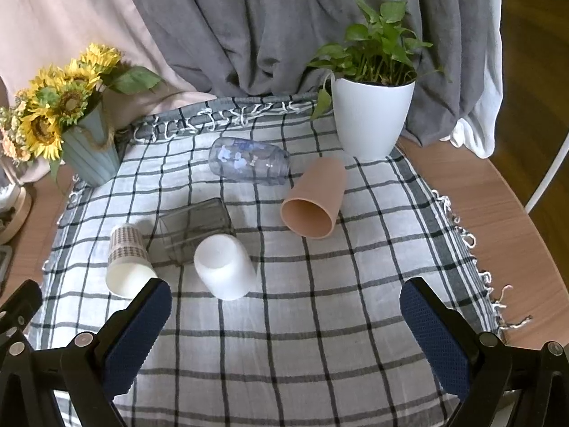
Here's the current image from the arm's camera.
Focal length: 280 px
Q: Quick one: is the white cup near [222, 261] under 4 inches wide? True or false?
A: True
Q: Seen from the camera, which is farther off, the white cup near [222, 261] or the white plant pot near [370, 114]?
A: The white plant pot is the more distant one.
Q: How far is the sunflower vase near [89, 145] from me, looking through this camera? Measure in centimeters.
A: 42.9 centimeters or so.
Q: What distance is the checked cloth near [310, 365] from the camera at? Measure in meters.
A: That's 0.271 meters.
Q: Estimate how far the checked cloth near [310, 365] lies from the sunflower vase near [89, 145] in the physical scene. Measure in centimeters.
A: Just about 51.9 centimeters.
